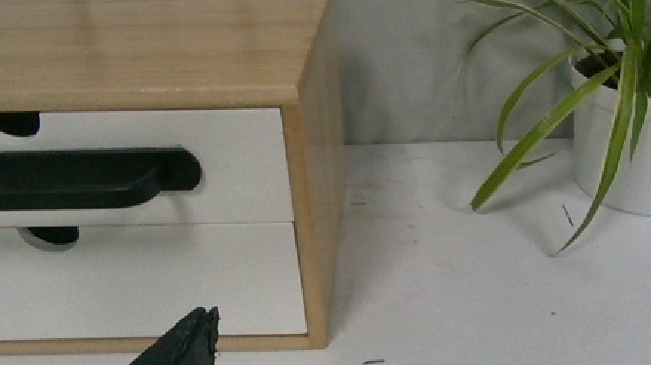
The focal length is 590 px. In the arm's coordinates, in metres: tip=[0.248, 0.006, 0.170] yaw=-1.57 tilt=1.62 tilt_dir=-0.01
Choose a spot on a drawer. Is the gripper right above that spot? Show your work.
Drawer: at (125, 281)
Spot straight below the gripper: below the image
Gap right in the image ≈ -0.186 m
Gap up in the image ≈ 0.239 m
Image right, in the arm's axes = (cos(yaw), sin(yaw)) = (cos(-1.57), sin(-1.57)) = (0.001, -1.000)
Image up, in the arm's axes = (-sin(yaw), cos(yaw)) = (1.000, 0.001)
Move = gap right × image right + gap up × image up = -0.186 × (0.001, -1.000) + 0.239 × (1.000, 0.001) = (0.239, 0.186) m
Target = tip + move = (0.248, 0.006) + (0.239, 0.186) = (0.487, 0.192) m
Distance to move = √(0.239² + 0.186²) = 0.303 m
Lined up (within 0.02 m)? 0.303 ≥ 0.02, so no
